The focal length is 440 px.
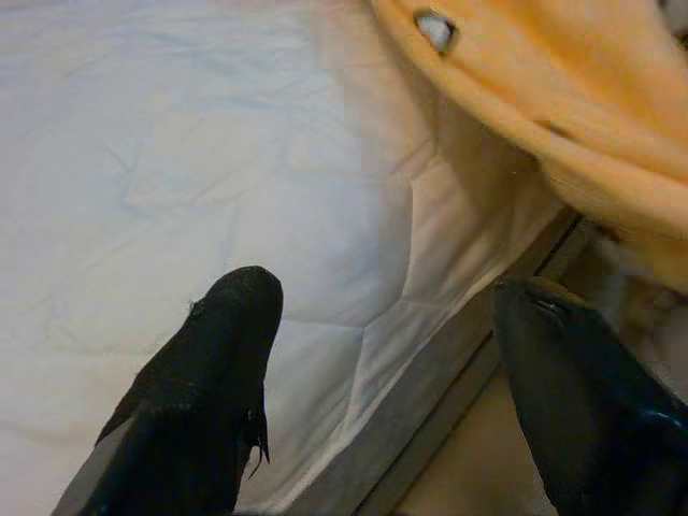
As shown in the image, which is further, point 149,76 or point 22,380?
point 149,76

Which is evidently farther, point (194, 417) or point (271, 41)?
point (271, 41)

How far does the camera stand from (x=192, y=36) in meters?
0.415

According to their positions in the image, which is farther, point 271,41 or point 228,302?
point 271,41

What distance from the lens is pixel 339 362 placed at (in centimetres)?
27.6

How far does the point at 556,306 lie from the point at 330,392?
21.4 centimetres

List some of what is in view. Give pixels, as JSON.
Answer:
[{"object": "blanket", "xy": [536, 96]}]

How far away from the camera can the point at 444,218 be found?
0.302m

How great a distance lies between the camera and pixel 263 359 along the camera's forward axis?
3.49 inches

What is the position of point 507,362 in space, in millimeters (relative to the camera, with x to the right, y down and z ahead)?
(35, 22, 93)

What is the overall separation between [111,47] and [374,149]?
1.035 ft

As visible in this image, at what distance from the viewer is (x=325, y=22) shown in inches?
15.08

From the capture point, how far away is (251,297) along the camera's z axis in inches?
3.36

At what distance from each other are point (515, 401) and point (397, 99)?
277 millimetres

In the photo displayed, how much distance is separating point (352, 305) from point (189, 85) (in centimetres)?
24.2

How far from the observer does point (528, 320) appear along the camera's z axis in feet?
0.279

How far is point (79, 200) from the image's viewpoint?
12.55 inches

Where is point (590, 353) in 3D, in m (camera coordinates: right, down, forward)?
(0.038, 0.014, 0.068)
